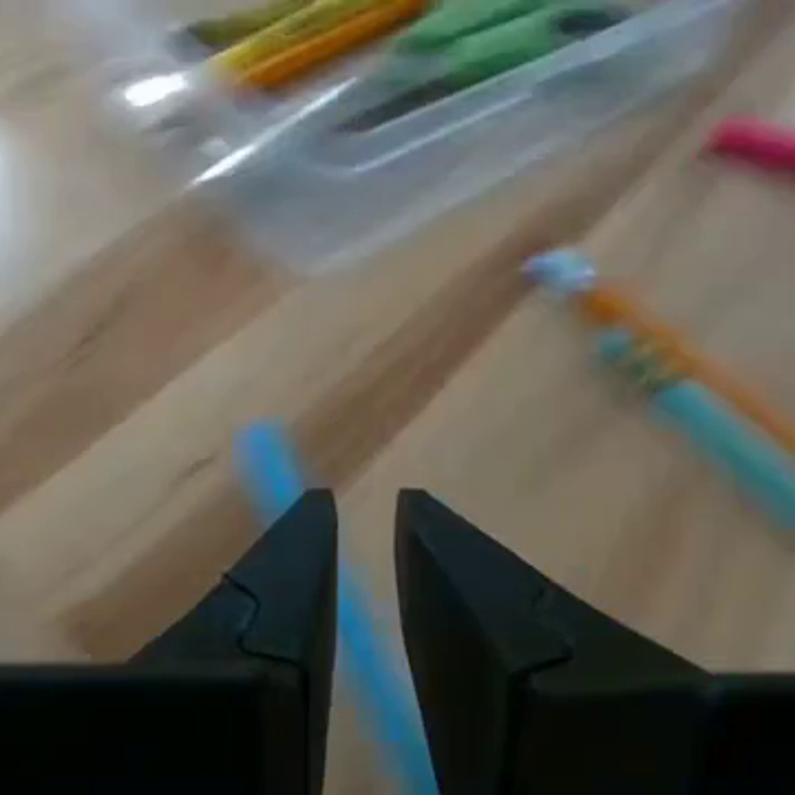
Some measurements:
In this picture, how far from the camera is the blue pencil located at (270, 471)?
14.7 centimetres or so.
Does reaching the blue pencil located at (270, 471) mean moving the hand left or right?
Left.
